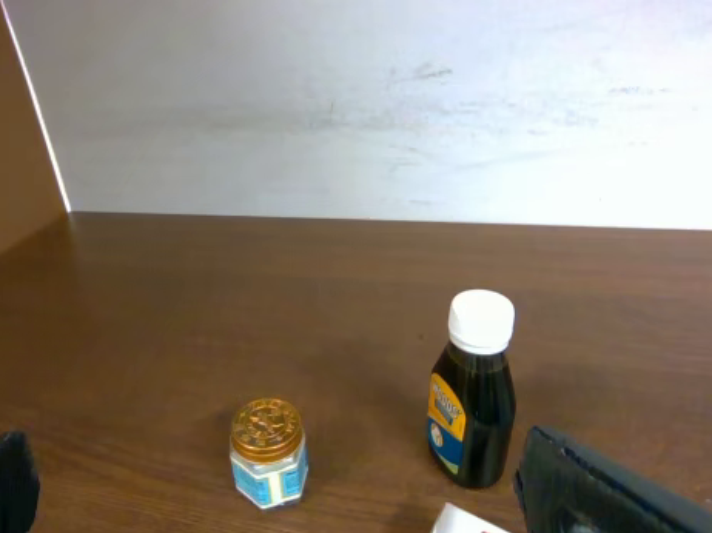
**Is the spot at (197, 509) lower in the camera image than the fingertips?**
yes

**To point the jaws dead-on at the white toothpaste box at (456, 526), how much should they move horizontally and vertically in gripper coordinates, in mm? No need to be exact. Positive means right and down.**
(84, 138)

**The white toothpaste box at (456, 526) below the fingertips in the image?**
yes

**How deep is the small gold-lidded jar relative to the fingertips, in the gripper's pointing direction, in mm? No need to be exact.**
123

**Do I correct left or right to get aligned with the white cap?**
right

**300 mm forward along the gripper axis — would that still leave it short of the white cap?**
no

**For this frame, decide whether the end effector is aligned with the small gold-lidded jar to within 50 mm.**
no

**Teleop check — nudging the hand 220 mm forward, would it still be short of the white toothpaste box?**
no

